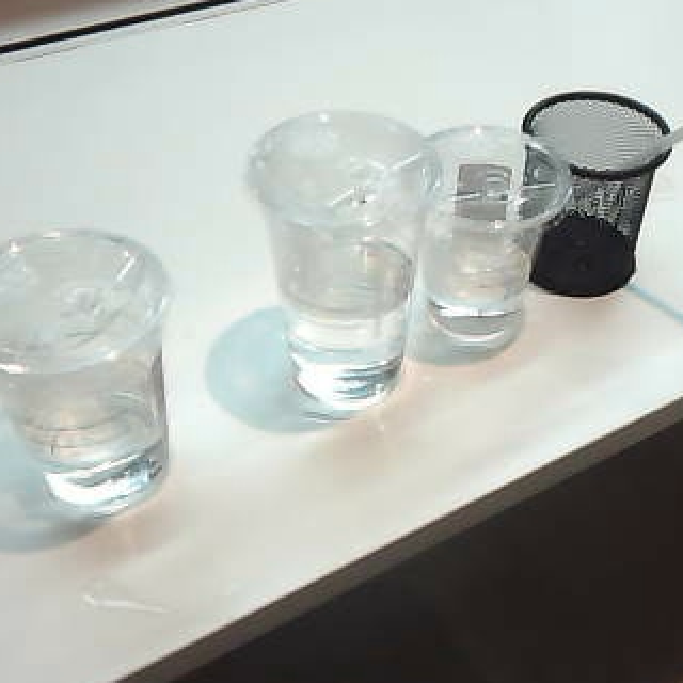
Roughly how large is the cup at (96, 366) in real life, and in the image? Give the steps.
Real size ≈ 13.7 cm
Edges: (13, 240), (164, 468)
Size in pixels = √((164 - 13)² + (468 - 240)²) = 273 px
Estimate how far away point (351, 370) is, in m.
0.533
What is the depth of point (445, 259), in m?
0.533
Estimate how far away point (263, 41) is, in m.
0.848
